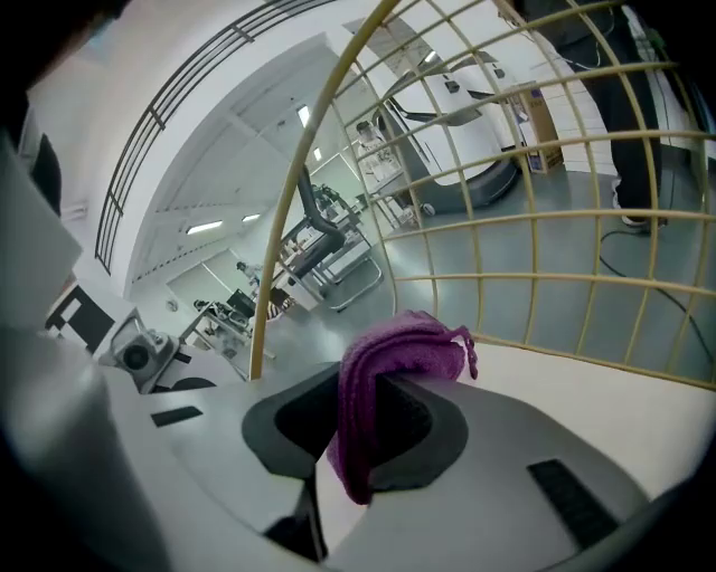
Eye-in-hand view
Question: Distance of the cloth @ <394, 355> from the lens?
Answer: 8.7 centimeters.

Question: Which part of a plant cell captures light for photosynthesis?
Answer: The chloroplast

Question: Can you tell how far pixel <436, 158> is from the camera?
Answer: 95.6 centimeters.

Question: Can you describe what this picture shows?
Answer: A gripper holds a piece of fabric near a wire basket in a bright, white-walled room with equipment in the background.

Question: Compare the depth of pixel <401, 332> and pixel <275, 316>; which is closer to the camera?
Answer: Pixel <401, 332>.

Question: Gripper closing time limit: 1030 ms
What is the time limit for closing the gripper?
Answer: The gripper closing time limit is 1030 ms.

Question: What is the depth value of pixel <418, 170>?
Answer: 116.4 centimeters.

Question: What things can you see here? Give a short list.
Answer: Purple cloth, gripper, yellowish wire basket, white surface, person's legs, cable, ceiling lights, railing

